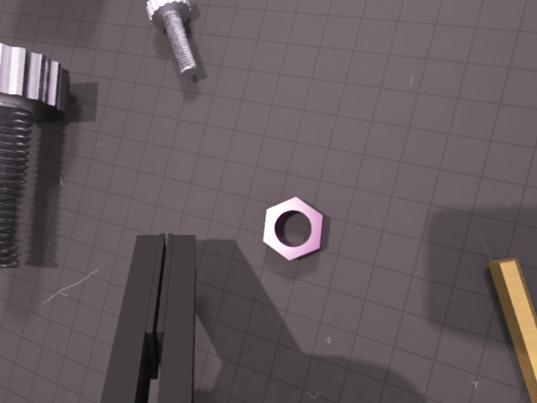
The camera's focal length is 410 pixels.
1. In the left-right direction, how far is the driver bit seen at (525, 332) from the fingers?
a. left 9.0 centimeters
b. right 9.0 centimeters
b. right 9.0 centimeters
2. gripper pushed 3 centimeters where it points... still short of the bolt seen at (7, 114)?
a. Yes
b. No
a. Yes
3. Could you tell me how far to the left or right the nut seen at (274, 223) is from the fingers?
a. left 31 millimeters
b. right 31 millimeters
b. right 31 millimeters
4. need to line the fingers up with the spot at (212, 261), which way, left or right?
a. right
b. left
a. right
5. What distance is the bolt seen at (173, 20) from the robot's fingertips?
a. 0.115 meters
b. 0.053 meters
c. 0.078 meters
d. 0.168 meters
c. 0.078 meters
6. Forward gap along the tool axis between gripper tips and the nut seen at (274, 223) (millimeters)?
8 millimeters
